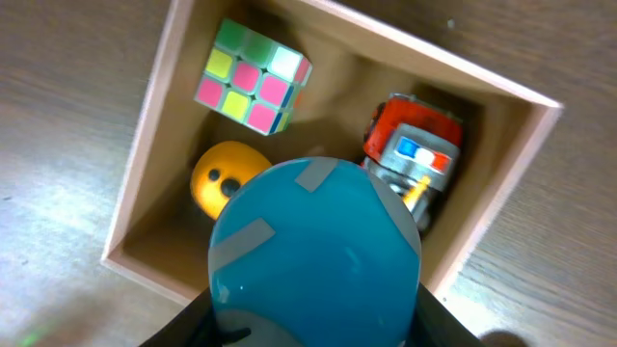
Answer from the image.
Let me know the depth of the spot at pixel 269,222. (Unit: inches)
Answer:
2.9 inches.
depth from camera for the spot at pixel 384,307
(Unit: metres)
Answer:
0.067 metres.
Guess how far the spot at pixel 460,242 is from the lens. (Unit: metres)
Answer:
0.165 metres.
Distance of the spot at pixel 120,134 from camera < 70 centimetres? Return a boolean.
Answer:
True
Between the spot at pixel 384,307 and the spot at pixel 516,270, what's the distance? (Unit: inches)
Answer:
10.1 inches.
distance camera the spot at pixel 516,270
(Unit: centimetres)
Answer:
26.0 centimetres.
